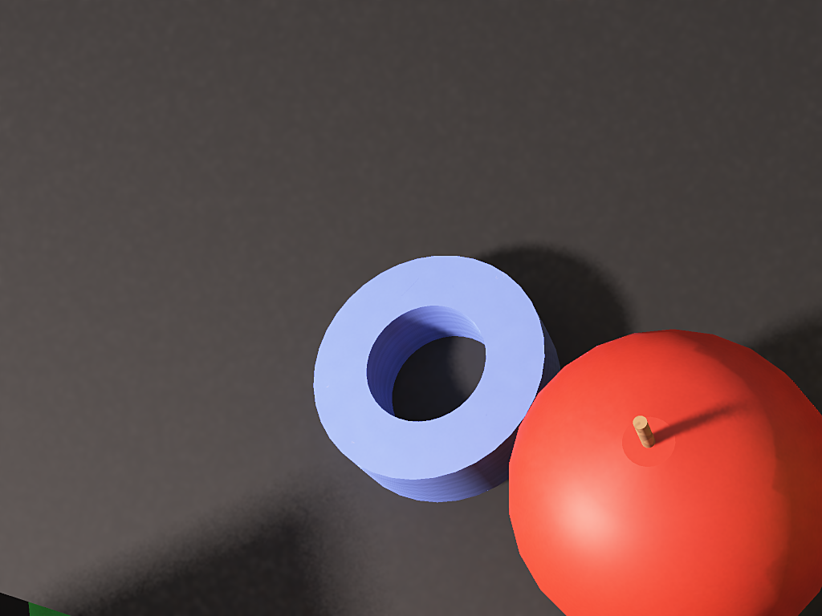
Q1. What distance is there between the spot at pixel x=762, y=600 and the spot at pixel x=490, y=40?
(A) 11 inches
(B) 8 inches
A1. B

Q2. which is nearer, the spot at pixel x=490, y=40 or the spot at pixel x=376, y=314
(A) the spot at pixel x=490, y=40
(B) the spot at pixel x=376, y=314
A2. B

Q3. Is the spot at pixel x=762, y=600 further back in the scene than the spot at pixel x=437, y=211?
(A) No
(B) Yes
A3. A

Q4. depth from camera for the spot at pixel x=513, y=437
(A) 16 inches
(B) 6 inches
(C) 10 inches
A4. C

Q5. I'd like to know the distance between the spot at pixel x=437, y=211 and the spot at pixel x=376, y=314.
(A) 2 inches
(B) 4 inches
A5. A

Q6. How far does the camera sit from the spot at pixel x=460, y=315?
(A) 11 inches
(B) 6 inches
A6. A

